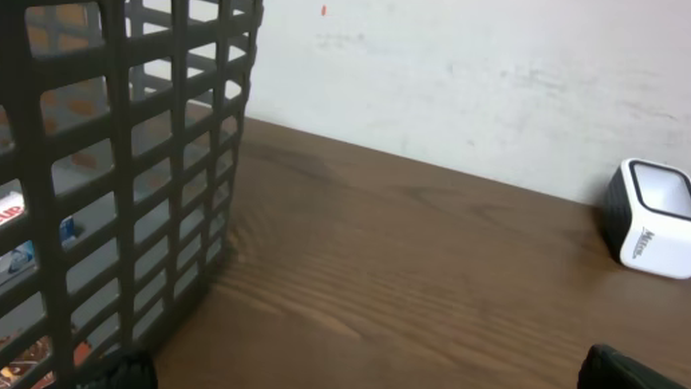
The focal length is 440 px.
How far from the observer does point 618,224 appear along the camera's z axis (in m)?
0.473

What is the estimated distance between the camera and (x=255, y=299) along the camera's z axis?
335 mm

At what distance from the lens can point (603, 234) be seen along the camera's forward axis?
0.509 m

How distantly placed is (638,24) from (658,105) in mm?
100

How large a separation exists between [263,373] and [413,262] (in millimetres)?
179

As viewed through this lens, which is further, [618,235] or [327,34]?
[327,34]

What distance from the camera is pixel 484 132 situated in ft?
1.862

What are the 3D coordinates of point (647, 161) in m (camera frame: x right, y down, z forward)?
(0.364, -0.040, 0.501)

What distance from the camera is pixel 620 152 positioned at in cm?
53.6

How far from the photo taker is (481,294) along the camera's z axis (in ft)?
1.240

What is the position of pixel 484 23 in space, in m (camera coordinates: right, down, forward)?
(0.166, -0.203, 0.516)

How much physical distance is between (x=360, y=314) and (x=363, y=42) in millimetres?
362

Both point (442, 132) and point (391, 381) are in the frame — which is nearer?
point (391, 381)

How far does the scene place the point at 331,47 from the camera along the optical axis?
571 mm

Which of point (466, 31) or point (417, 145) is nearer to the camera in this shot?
point (466, 31)

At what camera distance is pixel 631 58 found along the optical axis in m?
0.492

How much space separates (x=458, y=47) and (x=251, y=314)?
40.1 centimetres

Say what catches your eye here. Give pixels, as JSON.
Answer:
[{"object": "basket wall", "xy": [168, 173]}]
